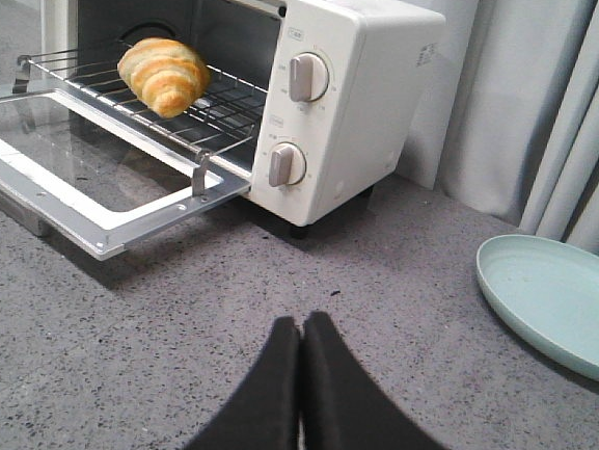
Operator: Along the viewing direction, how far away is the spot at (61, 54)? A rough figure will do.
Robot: 22 inches
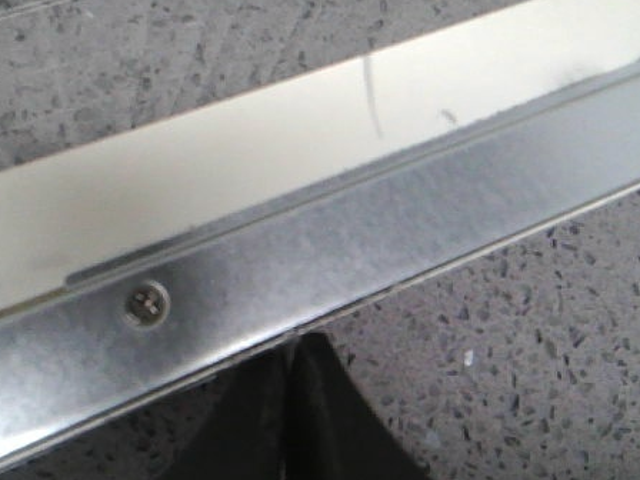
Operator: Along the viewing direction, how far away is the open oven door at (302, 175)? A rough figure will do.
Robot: 5 inches
